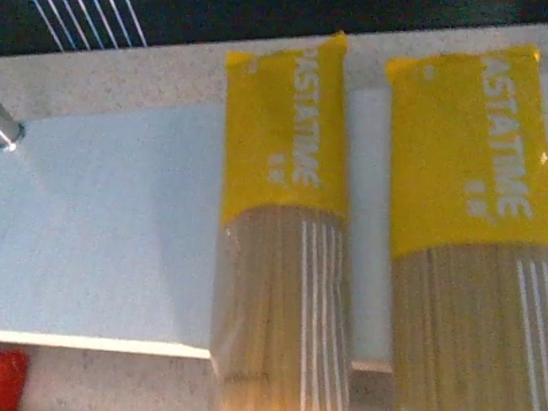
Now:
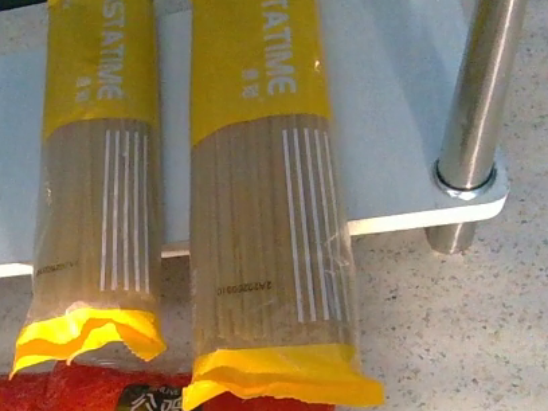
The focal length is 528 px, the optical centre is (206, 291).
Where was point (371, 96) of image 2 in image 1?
out of view
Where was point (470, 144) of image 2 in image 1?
out of view
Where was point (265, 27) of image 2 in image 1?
[491, 133]
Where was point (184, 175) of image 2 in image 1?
[380, 282]
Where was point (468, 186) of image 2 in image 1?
out of view
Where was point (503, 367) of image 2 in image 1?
out of view
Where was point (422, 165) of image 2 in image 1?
out of view
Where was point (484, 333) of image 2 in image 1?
out of view
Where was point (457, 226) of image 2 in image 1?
out of view
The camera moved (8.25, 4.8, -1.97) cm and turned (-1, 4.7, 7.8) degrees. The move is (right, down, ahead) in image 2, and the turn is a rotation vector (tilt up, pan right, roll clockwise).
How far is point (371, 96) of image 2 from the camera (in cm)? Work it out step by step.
Match in image 1: out of view, so can't triangulate
Estimated depth ≈ 30.4 cm
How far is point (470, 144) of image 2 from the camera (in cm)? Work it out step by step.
Match in image 1: out of view, so can't triangulate
Estimated depth ≈ 23.5 cm
